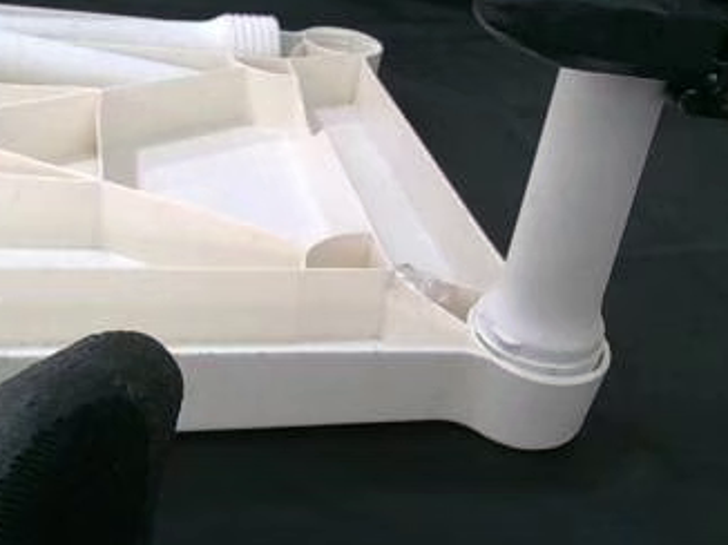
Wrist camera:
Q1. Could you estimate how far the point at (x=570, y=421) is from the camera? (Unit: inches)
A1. 12.7 in

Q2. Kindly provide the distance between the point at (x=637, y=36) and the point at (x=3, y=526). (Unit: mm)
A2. 212 mm

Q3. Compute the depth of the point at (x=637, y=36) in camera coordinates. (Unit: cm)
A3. 23.7 cm

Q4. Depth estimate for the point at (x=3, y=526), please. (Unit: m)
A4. 0.068 m

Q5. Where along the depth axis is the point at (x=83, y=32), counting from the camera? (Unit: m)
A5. 0.511 m

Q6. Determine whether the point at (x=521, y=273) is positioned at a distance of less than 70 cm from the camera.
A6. yes

